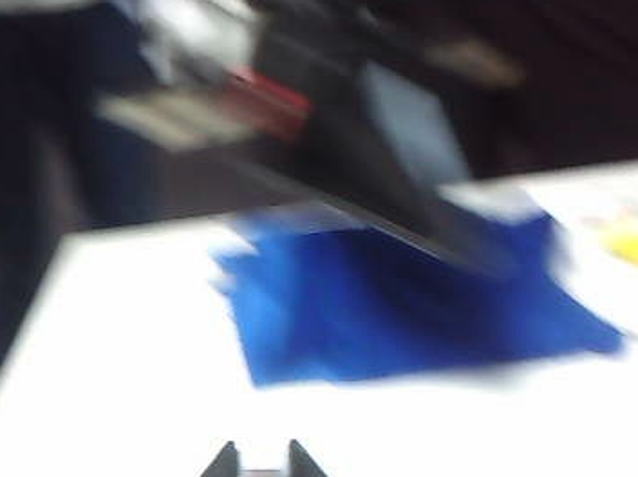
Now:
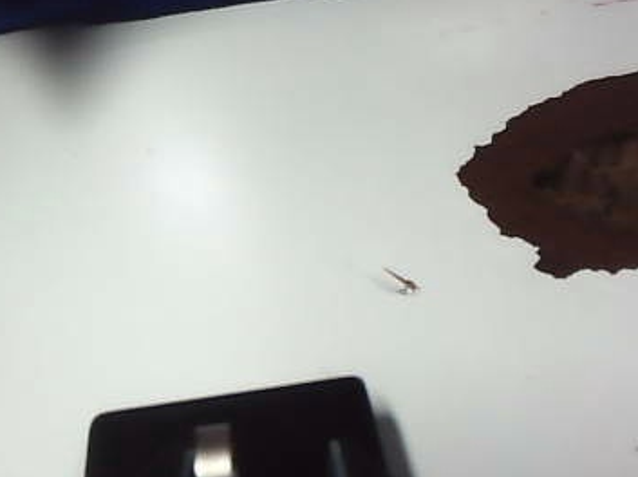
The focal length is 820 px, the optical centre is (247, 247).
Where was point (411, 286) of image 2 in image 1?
out of view
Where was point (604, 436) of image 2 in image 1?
out of view
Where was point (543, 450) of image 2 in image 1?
out of view
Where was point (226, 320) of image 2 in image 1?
out of view
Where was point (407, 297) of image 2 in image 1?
out of view
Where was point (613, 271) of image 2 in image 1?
out of view
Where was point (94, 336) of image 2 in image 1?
out of view
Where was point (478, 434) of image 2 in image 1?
out of view
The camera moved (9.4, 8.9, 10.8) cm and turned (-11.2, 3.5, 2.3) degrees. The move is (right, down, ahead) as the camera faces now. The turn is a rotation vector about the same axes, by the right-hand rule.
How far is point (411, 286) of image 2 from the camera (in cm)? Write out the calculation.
Match in image 1: out of view, so can't triangulate
Depth by eye ≈ 19.5 cm
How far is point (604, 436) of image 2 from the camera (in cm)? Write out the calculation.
Match in image 1: out of view, so can't triangulate
Depth by eye ≈ 16.0 cm
